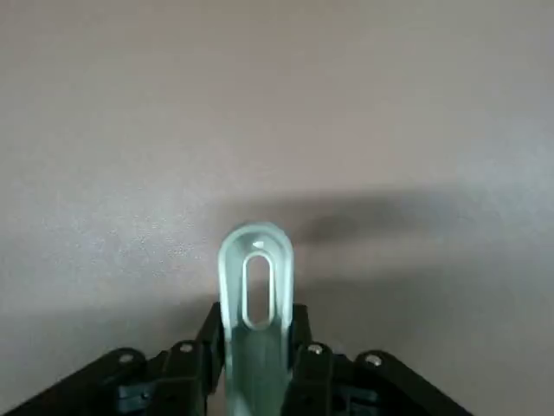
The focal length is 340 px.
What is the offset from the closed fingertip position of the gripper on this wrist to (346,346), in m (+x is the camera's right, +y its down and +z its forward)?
(0.054, 0.039, 0.069)

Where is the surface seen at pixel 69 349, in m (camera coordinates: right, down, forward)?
(-0.134, 0.088, 0.214)

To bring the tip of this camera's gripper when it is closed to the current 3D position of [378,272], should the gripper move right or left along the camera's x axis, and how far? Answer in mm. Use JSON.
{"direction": "right", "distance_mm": 77}

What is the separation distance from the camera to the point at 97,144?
0.727 feet

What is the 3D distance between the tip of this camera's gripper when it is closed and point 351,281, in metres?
0.09

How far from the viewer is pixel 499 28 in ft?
0.80

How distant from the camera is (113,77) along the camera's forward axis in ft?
0.74

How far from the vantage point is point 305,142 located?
0.757 ft

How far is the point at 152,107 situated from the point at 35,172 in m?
0.09

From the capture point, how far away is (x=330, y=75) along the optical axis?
0.23 m

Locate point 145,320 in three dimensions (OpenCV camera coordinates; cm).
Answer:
(-8.6, 7.0, 21.8)

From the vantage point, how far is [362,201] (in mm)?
231

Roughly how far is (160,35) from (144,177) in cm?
9.8

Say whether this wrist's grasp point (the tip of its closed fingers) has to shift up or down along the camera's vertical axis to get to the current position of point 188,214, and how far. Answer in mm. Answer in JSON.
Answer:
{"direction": "up", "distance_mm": 50}

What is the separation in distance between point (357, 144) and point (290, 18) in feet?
0.33

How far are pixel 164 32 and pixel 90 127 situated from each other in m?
0.08

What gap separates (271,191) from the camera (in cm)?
22.7

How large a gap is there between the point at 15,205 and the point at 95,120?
0.248ft

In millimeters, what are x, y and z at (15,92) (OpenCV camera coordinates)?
(-174, -79, 220)

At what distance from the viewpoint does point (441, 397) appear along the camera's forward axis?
85 mm

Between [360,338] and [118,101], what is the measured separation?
0.23m

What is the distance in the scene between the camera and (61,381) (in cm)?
9.3
